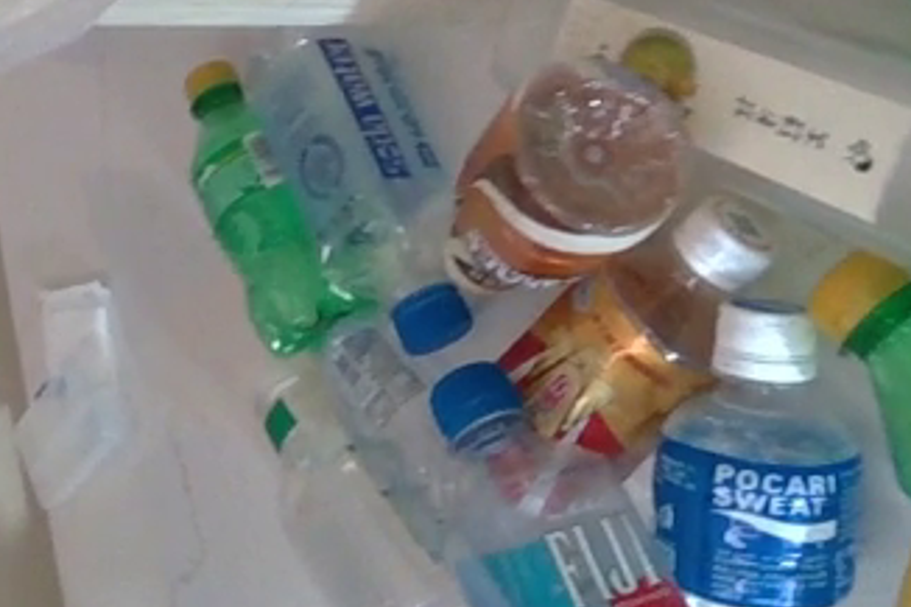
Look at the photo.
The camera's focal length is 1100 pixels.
Prompt: To carry the blue cap at (431, 317) over to the white cap at (767, 339), should the arm head toward the left side of the frame?
Response: no

Prompt: If the blue cap at (431, 317) and the white cap at (767, 339) traded places, would the white cap at (767, 339) end up to the right or left of the blue cap at (431, 317)?
Response: left

